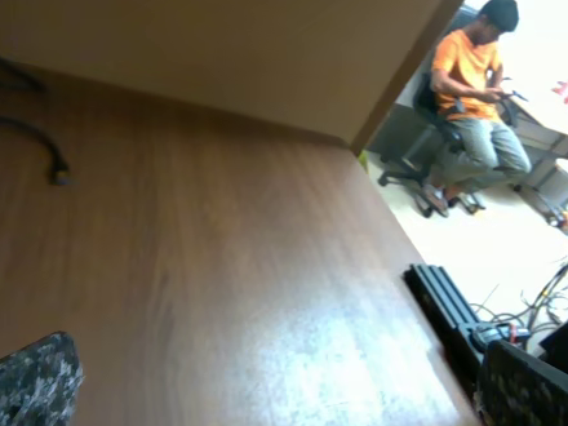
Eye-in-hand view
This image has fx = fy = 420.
(1) What's the depth of the spot at pixel 446,187 in this frame, in cm?
Solution: approx. 282.3cm
(2) What is the Euclidean distance between the spot at pixel 311,8 and the spot at pixel 524,204, in cm?
Solution: approx. 368.3cm
(3) For this image, determine the depth of the spot at pixel 254,160. Report lengths in cm.
Solution: approx. 63.6cm
(4) What's the 3D distance the spot at pixel 34,75 to the spot at pixel 497,372, in cm?
Solution: approx. 66.2cm
(5) Which of these two is further from the camera: the spot at pixel 497,372, the spot at pixel 524,204?
Solution: the spot at pixel 524,204
(6) I want the one farther from the camera, the spot at pixel 311,8 or the spot at pixel 498,103.
Solution: the spot at pixel 498,103
(7) What's the distance from my viewpoint to the spot at pixel 34,75, in cm?
Solution: approx. 57.5cm
